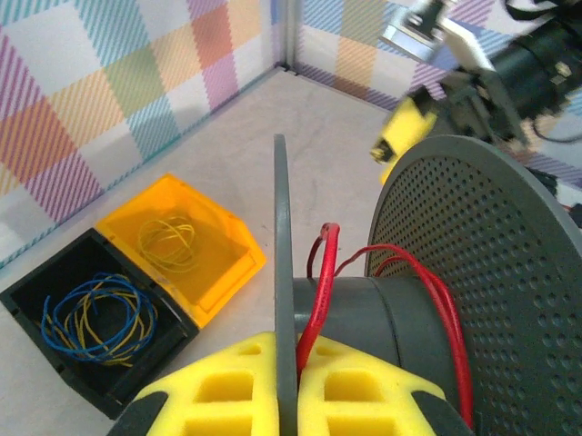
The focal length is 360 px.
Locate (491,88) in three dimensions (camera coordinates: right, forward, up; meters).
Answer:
(0.132, 0.228, 0.084)

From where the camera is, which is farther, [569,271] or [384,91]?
[384,91]

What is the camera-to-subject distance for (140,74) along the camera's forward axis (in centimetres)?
55.4

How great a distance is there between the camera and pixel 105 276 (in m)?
0.46

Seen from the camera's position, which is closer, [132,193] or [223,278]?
[223,278]

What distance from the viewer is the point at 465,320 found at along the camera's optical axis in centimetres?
11.9

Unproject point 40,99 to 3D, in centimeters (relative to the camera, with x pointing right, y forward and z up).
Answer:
(-31.5, 45.3, 15.4)

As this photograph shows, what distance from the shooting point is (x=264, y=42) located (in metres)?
0.76

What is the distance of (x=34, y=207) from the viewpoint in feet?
1.68

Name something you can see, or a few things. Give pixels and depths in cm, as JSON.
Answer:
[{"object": "spool", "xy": [496, 273], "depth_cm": 10.4}]

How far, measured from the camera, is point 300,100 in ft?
2.40

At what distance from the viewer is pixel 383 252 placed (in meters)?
0.19

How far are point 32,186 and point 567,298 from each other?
596 mm

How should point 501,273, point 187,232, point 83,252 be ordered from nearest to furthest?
point 501,273
point 83,252
point 187,232

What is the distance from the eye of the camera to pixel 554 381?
0.09 metres

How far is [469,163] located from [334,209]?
0.44 meters

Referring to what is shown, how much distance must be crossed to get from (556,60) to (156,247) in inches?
18.38

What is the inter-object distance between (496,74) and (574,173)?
57.0 centimetres
